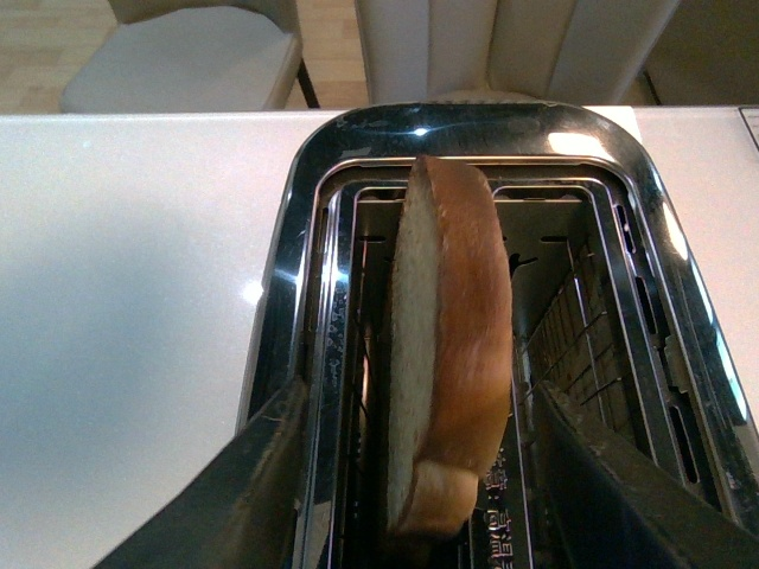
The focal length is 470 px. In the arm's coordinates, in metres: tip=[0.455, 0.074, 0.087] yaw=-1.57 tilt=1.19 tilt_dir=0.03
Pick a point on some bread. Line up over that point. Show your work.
Bread: at (451, 332)
Going straight down, the gripper lands at: (416, 399)
Error right in the picture ~ 0.008 m
Error up in the picture ~ 0.013 m
Picture right, in the arm's axes = (cos(yaw), sin(yaw)) = (cos(-1.57), sin(-1.57)) = (0.001, -1.000)
Picture up, in the arm's axes = (-sin(yaw), cos(yaw)) = (1.000, 0.001)
Move = error right * picture right + error up * picture up = 0.008 * (0.001, -1.000) + 0.013 * (1.000, 0.001) = (0.013, -0.008) m
Target = tip + move = (0.455, 0.074) + (0.013, -0.008) = (0.468, 0.066) m
Length of the move = sqrt(0.013**2 + (-0.008)**2) = 0.015 m
Lined up before moving (within 0.02 m)? 0.015 < 0.02, so yes
